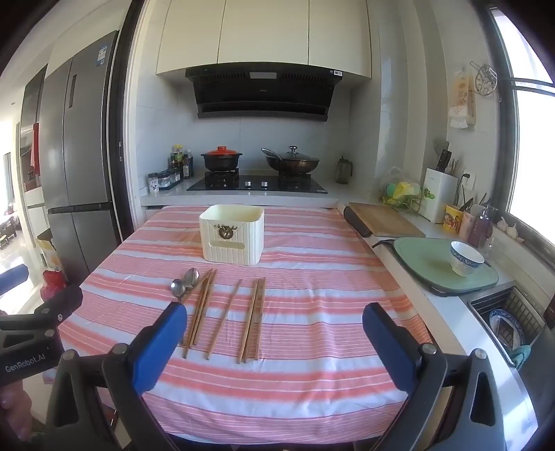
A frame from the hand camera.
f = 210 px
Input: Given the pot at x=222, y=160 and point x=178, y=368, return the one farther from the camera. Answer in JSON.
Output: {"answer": "pot at x=222, y=160"}
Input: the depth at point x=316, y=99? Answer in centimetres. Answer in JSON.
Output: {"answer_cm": 114.0}
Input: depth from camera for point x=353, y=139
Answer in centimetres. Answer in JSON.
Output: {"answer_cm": 126.8}
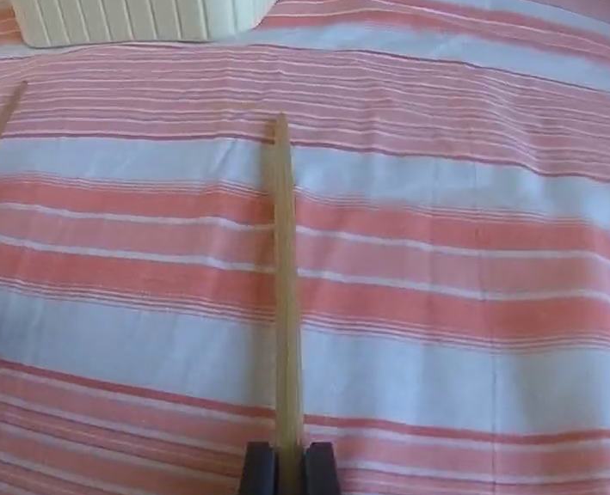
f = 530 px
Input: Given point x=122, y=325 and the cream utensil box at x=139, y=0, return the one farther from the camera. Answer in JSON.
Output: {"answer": "cream utensil box at x=139, y=0"}
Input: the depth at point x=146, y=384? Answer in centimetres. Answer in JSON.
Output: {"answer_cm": 13.7}
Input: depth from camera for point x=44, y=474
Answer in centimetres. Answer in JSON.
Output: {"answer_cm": 11.7}
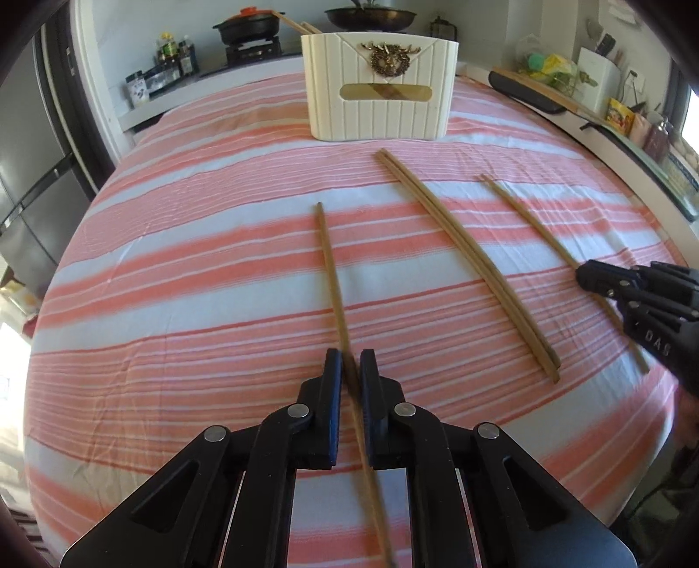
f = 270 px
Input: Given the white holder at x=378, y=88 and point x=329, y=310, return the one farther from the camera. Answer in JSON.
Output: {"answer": "white holder at x=378, y=88"}
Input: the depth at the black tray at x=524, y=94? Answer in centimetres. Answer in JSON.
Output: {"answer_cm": 40.7}
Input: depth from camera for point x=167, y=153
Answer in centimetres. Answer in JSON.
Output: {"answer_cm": 28.8}
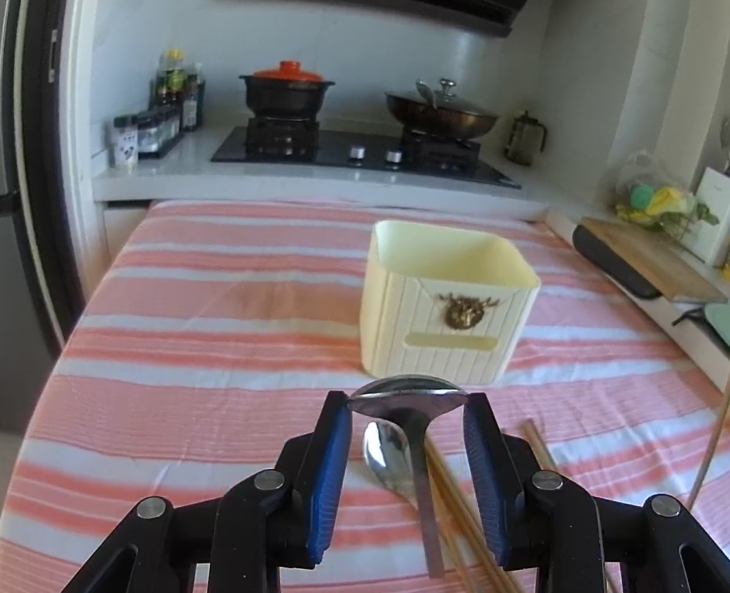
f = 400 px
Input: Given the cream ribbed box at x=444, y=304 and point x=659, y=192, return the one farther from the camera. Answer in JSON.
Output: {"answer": "point x=659, y=192"}
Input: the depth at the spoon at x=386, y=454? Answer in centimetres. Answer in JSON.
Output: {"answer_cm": 30.8}
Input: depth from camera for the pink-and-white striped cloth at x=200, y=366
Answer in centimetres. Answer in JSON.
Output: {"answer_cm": 38.4}
